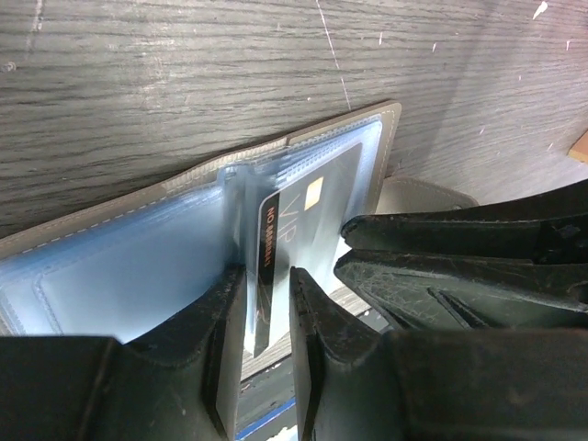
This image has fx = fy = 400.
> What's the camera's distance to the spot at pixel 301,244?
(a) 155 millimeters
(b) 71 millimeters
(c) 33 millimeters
a
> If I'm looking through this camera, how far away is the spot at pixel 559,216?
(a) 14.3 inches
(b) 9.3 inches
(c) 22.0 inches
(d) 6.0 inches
d
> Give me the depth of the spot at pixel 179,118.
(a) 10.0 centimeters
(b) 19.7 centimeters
a
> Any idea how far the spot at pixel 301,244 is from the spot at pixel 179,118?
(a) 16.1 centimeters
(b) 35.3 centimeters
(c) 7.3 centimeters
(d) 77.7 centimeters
c
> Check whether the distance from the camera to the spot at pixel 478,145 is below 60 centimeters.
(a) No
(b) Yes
b
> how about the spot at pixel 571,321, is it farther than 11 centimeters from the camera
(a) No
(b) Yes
b
